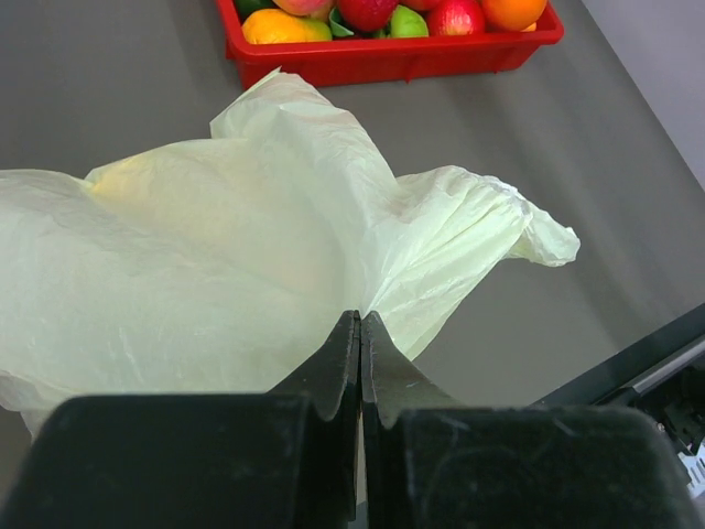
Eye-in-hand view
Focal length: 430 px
- Which is nearer in depth, point (186, 236) or point (165, 128)?
- point (186, 236)
- Would you say point (518, 485) sits under 20 millimeters away from the camera?
- no
- How far is it from point (301, 66) over to point (441, 364)?
- 343 millimeters
- Need the camera-distance difference: point (539, 77) minus point (301, 66).
- 184 millimeters
- Is it the case that point (441, 364) is closer to the camera than point (50, 356)?
- no
